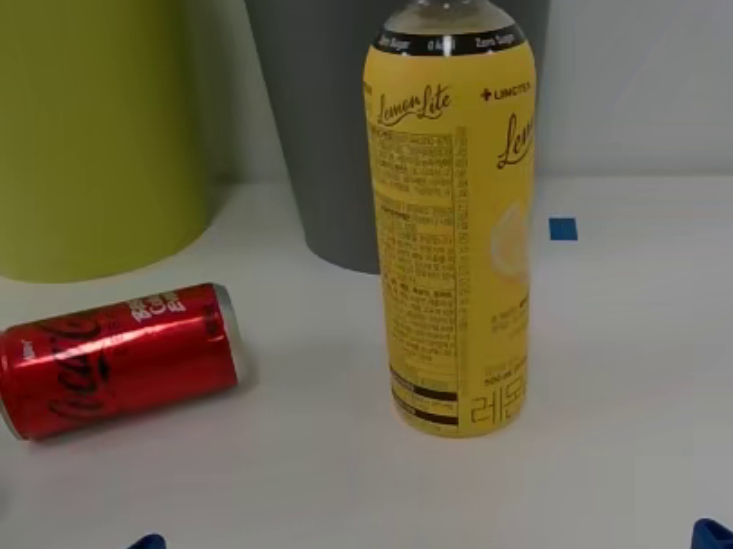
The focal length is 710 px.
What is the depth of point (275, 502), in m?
0.292
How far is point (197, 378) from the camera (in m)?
0.330
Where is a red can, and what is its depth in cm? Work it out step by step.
Location: (121, 358)
Opposite edges: (104, 307), (131, 416)
Size in pixels = sqrt((131 - 104)^2 + (416 - 307)^2) = 112 px
Real size ≈ 5.2 cm
Distance from the camera = focal length * real size / size in pixels = 710 * 5.2 / 112 = 33.0 cm
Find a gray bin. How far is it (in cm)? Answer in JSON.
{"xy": [325, 37], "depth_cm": 36.6}
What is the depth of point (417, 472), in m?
0.304
